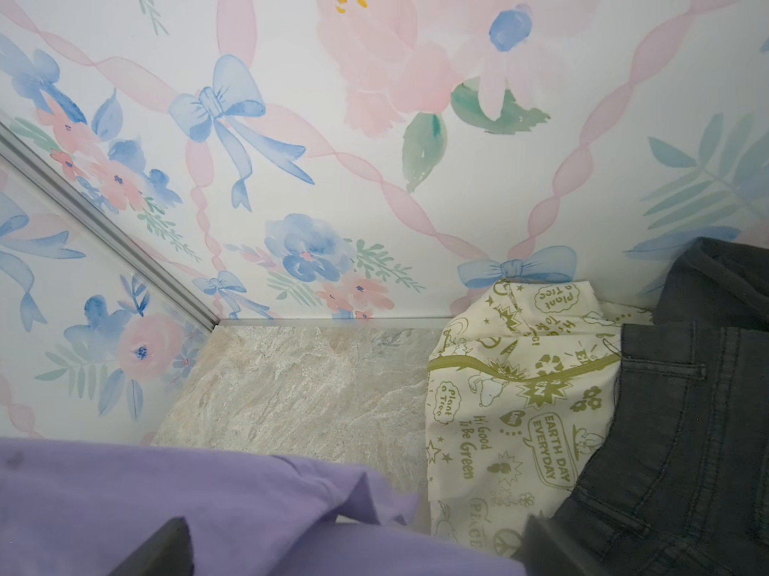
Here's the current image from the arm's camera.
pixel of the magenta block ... no magenta block visible
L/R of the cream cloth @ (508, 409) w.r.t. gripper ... right
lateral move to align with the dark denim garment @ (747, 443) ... right: 29.4 centimeters
